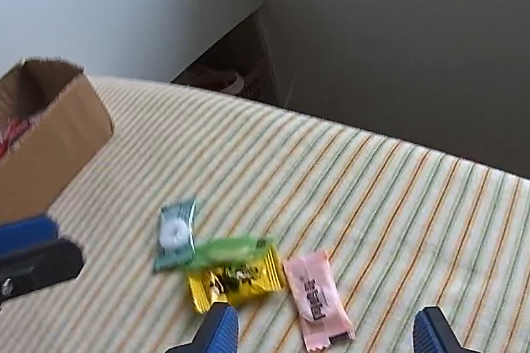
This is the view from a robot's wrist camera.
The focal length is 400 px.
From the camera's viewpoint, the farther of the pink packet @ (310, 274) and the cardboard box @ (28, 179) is the cardboard box.
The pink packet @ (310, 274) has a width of 20 millimetres.
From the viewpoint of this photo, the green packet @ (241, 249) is 199 millimetres away.
